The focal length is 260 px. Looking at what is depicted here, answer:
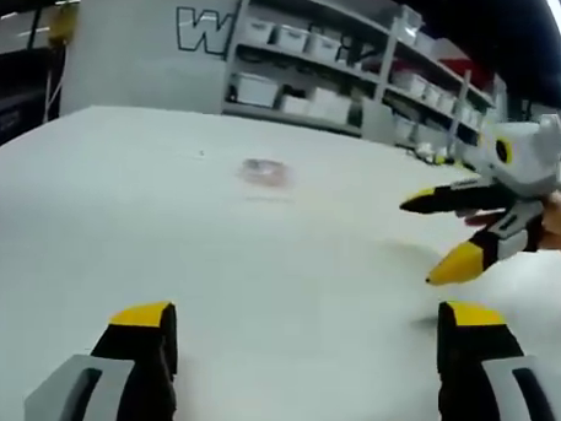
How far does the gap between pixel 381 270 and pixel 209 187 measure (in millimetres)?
241

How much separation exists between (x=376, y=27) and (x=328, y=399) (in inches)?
105.17

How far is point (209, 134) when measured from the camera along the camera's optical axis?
2.117 feet

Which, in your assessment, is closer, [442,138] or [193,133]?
[193,133]

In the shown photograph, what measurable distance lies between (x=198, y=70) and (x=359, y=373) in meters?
2.54

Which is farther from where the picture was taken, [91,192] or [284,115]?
[284,115]

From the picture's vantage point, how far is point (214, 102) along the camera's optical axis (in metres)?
2.24

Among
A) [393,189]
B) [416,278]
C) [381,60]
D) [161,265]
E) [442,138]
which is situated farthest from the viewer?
[442,138]

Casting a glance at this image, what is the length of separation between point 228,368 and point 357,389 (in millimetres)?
75

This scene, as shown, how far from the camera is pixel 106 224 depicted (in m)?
0.21

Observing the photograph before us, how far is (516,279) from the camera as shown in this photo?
0.26 meters

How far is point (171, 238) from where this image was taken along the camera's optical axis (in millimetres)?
222

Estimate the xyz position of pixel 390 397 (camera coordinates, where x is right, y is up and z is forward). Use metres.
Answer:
(0.062, -0.114, 0.116)

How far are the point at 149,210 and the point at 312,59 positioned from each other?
7.092 ft

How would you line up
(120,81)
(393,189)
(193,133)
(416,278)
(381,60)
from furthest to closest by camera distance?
(381,60), (120,81), (193,133), (393,189), (416,278)

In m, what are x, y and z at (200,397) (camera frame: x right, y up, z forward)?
(-0.043, -0.095, 0.104)

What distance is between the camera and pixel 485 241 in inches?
5.96

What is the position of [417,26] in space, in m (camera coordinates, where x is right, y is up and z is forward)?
(1.408, 1.940, 1.951)

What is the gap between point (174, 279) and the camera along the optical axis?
17.9 cm

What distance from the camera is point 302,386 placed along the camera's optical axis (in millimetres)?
122

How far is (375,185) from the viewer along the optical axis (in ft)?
1.71

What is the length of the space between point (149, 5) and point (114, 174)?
8.244 ft

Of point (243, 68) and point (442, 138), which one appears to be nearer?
point (243, 68)
